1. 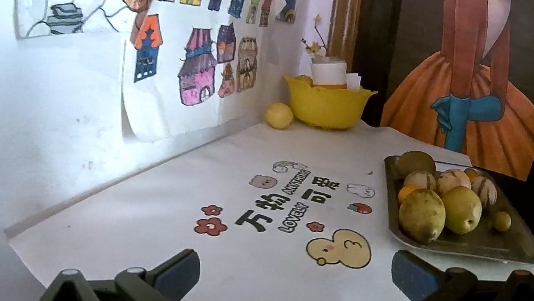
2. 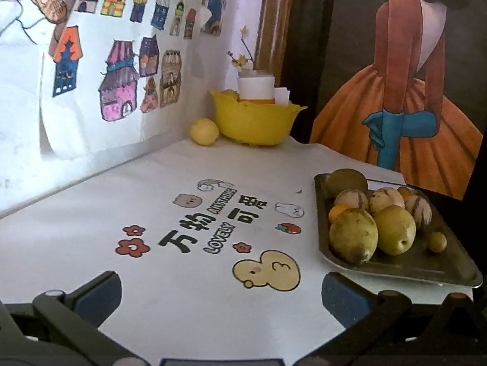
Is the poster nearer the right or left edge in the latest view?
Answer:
right
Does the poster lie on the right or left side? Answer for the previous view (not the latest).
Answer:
right
